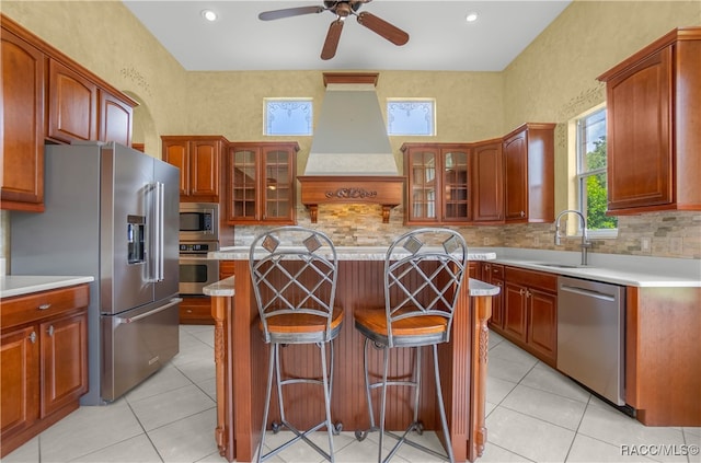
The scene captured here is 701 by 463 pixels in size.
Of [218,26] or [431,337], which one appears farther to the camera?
[218,26]

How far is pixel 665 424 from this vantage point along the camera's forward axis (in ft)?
6.10

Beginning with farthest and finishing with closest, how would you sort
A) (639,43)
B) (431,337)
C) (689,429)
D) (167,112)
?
(167,112) > (639,43) > (689,429) > (431,337)

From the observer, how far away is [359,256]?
1.47 m

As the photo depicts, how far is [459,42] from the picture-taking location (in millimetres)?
3820

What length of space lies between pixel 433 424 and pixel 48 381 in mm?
2303

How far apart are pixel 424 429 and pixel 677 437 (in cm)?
149

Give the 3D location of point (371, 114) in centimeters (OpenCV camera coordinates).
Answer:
(31, -170, 429)

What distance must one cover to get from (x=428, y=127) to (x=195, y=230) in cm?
367

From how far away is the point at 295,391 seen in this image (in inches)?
70.6

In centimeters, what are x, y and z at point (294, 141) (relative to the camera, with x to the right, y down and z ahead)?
(-82, -130, 429)

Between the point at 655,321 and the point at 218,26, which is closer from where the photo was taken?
the point at 655,321

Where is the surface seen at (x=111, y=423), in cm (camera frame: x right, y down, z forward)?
(-152, 121, 188)

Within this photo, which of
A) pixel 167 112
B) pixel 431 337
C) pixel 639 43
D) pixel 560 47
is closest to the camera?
pixel 431 337

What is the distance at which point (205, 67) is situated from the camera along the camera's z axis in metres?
4.39

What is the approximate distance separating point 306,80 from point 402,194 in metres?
2.26

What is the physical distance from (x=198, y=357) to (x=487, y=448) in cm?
255

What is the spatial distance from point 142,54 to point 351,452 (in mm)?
4577

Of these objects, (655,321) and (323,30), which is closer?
(655,321)

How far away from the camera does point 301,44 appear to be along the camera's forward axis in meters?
3.86

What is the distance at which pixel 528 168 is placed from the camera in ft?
11.4

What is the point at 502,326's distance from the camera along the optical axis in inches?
134

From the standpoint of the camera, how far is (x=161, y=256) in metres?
2.40
